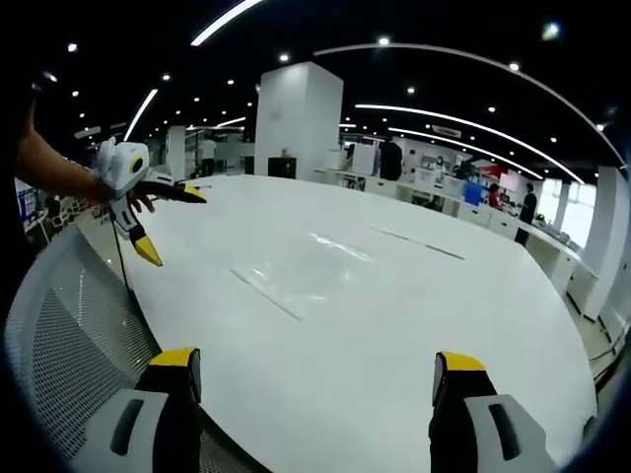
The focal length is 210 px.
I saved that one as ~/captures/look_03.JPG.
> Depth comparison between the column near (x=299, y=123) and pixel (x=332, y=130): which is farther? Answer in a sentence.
I'd go with pixel (x=332, y=130).
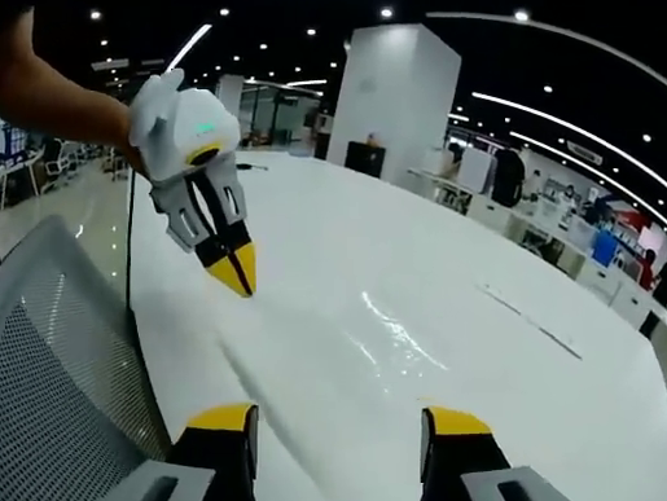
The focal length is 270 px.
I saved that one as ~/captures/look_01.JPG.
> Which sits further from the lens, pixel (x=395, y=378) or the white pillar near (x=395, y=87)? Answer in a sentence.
It would be the white pillar near (x=395, y=87).
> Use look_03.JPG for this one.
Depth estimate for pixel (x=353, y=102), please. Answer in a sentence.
That's 12.0 feet.
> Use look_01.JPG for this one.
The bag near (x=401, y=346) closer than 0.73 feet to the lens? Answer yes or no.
No
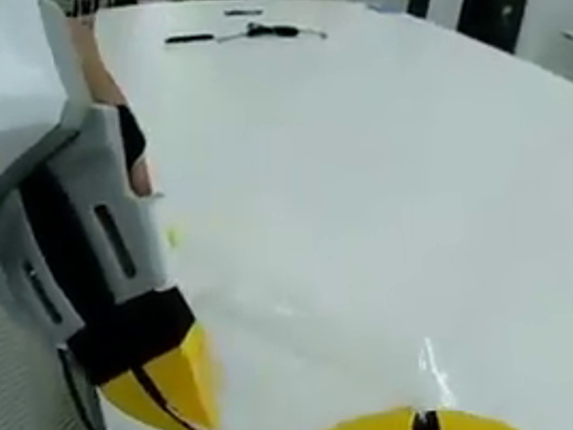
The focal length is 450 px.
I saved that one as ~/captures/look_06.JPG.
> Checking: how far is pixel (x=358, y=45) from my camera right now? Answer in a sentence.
The depth is 3.5 feet.
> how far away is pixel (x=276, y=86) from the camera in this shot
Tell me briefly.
About 2.5 feet.
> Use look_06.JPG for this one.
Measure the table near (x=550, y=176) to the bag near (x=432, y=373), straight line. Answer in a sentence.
I get 1.4 feet.
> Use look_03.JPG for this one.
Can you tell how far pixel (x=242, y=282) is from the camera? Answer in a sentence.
That's 1.0 feet.
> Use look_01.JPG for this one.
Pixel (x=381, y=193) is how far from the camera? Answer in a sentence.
The depth is 3.7 feet.
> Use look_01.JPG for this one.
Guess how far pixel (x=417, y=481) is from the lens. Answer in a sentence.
It's roughly 0.5 feet from the lens.
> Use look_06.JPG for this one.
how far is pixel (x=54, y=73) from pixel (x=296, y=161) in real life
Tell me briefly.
Best guess: 1.4 feet.
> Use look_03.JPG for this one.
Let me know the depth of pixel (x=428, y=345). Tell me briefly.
Maybe 0.7 feet.
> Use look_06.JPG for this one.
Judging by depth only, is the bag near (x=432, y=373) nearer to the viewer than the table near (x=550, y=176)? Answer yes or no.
Yes
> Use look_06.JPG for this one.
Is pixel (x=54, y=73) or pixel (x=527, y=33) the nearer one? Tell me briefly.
Pixel (x=54, y=73), by the look of it.
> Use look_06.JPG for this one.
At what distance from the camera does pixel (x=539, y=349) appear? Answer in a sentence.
It's about 1.0 feet away.
